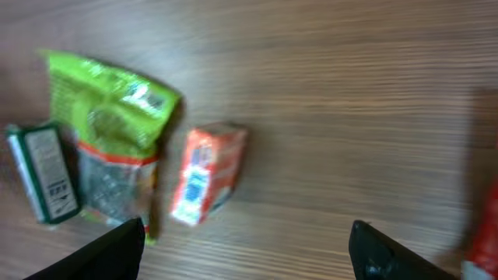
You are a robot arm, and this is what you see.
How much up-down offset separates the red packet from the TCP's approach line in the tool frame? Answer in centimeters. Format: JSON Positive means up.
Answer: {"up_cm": -6.7}
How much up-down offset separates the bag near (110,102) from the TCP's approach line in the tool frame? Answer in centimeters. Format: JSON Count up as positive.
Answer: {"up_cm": 0.8}
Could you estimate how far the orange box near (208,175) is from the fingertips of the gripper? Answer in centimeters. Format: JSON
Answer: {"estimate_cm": 8.9}
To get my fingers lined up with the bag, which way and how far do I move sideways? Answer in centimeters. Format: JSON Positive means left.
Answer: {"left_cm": 12.3}
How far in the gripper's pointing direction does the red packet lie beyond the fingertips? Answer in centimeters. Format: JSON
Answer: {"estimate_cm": 6.6}
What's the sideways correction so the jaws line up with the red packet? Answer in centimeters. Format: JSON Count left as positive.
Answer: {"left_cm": -17.1}
